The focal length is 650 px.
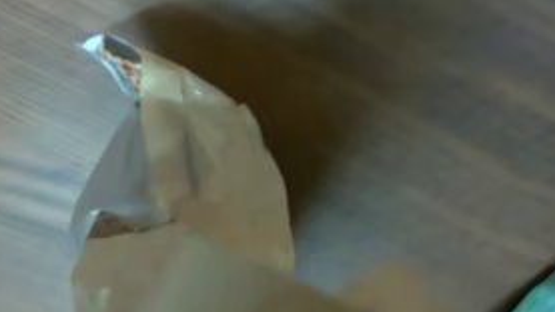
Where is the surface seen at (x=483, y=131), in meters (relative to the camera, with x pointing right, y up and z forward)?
(0.061, 0.007, 0.210)

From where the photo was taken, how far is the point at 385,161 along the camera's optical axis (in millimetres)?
218

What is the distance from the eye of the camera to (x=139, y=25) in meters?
0.21

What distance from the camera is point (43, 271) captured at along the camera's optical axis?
25.6 centimetres

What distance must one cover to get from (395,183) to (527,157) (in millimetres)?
39

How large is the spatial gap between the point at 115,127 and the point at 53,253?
0.07 m

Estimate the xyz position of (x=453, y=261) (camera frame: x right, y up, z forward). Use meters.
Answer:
(0.059, -0.036, 0.229)

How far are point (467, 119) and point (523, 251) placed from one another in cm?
5.1

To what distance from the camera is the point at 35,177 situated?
23.8cm

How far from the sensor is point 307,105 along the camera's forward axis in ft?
0.70

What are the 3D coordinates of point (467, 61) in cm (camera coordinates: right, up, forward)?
(5.4, 2.7, 20.2)

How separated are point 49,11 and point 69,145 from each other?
48mm

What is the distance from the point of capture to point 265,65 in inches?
8.27

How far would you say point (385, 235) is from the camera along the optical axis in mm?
229

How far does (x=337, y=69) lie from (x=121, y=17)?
70 millimetres

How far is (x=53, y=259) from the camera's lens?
0.25m

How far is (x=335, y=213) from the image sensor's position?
22.8 centimetres

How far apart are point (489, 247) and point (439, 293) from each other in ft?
0.08
